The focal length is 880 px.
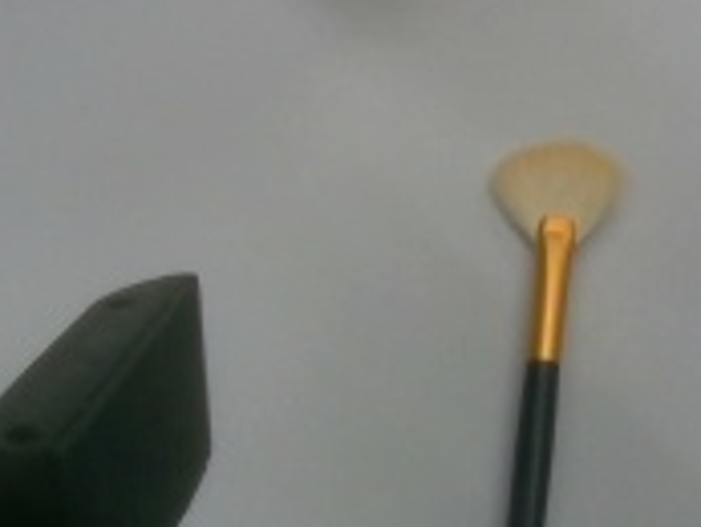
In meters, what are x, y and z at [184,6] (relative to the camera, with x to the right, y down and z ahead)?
(-0.043, -0.067, 0.235)

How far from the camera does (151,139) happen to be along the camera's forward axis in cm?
22.0

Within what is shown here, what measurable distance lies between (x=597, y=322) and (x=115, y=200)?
4.61 inches

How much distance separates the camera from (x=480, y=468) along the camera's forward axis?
189mm

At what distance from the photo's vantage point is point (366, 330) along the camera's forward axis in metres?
0.201

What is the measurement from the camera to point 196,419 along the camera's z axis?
98 millimetres

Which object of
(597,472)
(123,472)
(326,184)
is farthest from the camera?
(326,184)

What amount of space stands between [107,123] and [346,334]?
3.16 inches

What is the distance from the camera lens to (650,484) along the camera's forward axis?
18.7 cm

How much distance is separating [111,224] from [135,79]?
0.041 metres

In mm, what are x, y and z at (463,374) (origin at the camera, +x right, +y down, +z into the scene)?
(26, 25, 197)

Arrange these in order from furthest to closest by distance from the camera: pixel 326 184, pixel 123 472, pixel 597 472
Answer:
pixel 326 184 → pixel 597 472 → pixel 123 472

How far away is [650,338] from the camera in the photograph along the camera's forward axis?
19.9 centimetres

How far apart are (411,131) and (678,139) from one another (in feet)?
0.224

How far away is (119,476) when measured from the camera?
3.05 inches

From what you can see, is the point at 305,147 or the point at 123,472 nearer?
the point at 123,472

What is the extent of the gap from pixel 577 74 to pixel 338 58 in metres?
0.062

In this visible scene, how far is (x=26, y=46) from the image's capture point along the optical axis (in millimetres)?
231

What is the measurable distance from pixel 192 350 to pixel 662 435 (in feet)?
0.428

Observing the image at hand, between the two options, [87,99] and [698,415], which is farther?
[87,99]

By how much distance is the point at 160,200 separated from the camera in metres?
0.214

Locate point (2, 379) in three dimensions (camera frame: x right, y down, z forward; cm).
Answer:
(-7.6, 2.5, 19.8)

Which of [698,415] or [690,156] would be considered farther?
[690,156]
